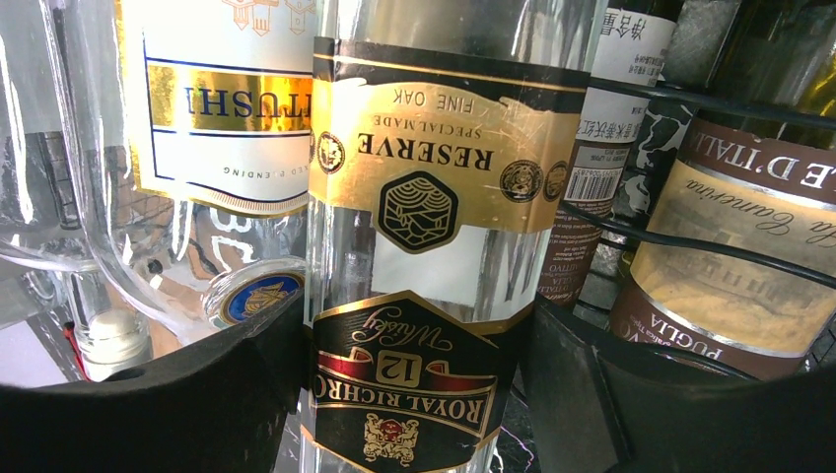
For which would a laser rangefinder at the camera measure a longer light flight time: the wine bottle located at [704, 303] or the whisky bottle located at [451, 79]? the wine bottle
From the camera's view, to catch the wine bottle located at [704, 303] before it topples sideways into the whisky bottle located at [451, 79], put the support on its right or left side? left
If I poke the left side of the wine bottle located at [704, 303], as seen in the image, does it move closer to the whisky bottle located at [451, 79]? no
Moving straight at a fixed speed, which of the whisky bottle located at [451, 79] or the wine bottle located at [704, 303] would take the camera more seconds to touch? the wine bottle
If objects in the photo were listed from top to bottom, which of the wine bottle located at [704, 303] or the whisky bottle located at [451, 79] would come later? the wine bottle
